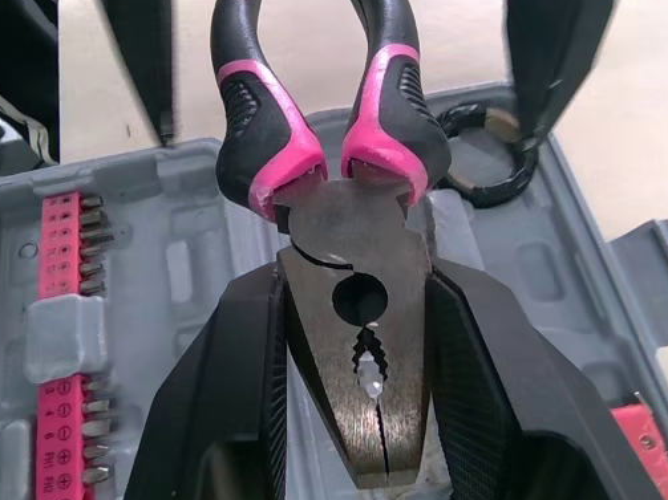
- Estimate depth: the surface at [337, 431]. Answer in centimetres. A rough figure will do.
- 8 centimetres.
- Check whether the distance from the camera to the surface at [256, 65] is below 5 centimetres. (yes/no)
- No.
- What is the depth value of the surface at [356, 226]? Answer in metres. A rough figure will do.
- 0.09 metres.
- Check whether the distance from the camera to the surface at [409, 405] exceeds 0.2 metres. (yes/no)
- No.
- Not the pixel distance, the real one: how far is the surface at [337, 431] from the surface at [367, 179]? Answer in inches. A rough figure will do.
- 2 inches.
